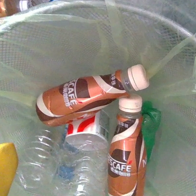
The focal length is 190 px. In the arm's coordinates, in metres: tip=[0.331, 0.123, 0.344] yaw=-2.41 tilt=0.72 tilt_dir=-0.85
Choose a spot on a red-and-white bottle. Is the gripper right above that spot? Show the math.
Red-and-white bottle: pixel (85, 135)
Where the gripper would land: (108, 139)
Gap right in the picture ≈ -0.034 m
Gap up in the picture ≈ 0.006 m
Picture right, in the arm's axes = (cos(yaw), sin(yaw)) = (cos(-2.41), sin(-2.41)) = (-0.744, -0.668)
Picture up, in the arm's axes = (-sin(yaw), cos(yaw)) = (0.668, -0.744)
Move = gap right · picture right + gap up · picture up = -0.034 · (-0.744, -0.668) + 0.006 · (0.668, -0.744) = (0.029, 0.018) m
New position = tip + move = (0.331, 0.123) + (0.029, 0.018) = (0.360, 0.141) m
Length of the move = √(0.029² + 0.018²) = 0.034 m
Lined up (within 0.02 m)? 0.034 ≥ 0.02, so no
